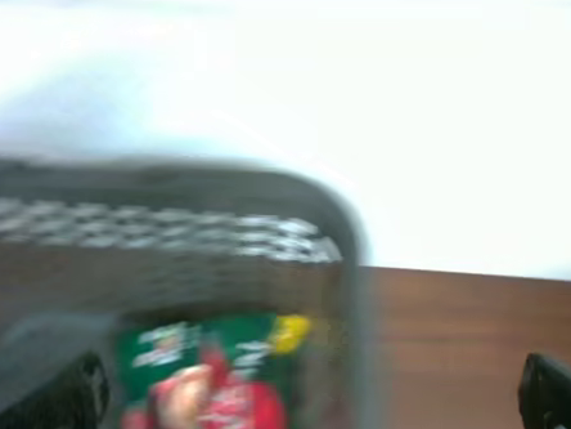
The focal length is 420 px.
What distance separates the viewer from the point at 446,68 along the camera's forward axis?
0.34 metres

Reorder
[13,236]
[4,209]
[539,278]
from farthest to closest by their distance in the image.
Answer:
[539,278] > [13,236] > [4,209]

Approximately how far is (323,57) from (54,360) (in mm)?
454

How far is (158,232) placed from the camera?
0.40 metres

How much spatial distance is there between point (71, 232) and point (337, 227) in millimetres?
254

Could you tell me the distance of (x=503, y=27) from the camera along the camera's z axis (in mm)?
306

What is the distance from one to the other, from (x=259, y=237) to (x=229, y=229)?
0.091 ft

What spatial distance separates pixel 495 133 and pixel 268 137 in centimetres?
22.1

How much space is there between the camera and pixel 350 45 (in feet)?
1.08

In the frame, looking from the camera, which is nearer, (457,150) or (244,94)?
(244,94)

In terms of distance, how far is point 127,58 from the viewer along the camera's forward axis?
362mm

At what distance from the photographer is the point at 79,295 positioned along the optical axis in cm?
50.1

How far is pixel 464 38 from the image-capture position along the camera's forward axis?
1.032 ft

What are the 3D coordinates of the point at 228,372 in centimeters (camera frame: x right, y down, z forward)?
(-5.9, 16.5, 43.8)

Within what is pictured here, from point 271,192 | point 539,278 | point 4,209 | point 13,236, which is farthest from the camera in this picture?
point 539,278

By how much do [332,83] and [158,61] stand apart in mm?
148

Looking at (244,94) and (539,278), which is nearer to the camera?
(244,94)

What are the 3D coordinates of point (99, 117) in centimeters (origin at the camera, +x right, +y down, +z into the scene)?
(-18.0, -9.4, 41.9)

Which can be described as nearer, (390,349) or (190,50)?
(190,50)

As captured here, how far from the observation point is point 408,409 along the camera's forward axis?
502mm

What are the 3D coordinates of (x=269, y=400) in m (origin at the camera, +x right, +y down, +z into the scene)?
(-0.016, 0.191, 0.429)

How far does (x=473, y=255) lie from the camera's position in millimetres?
572

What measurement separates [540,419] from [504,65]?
1.053 ft
